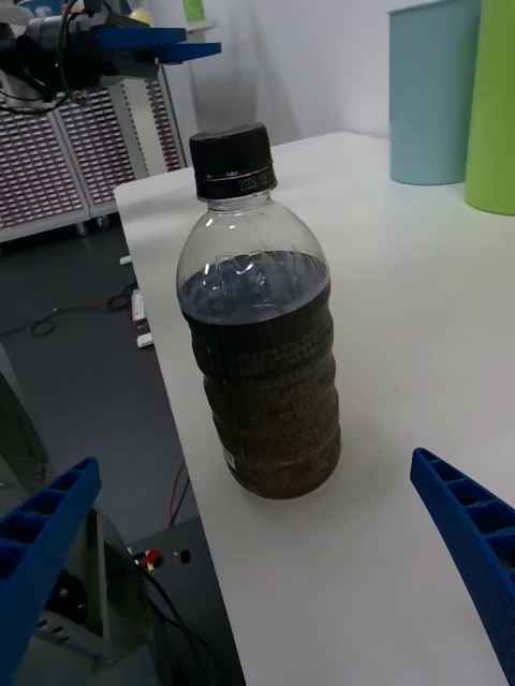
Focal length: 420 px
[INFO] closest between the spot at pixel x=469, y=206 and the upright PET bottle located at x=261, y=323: the upright PET bottle located at x=261, y=323
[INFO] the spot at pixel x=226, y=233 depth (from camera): 6.4 inches
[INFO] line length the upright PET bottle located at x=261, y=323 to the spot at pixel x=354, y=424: 5.3 inches
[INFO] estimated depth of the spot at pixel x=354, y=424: 10.6 inches
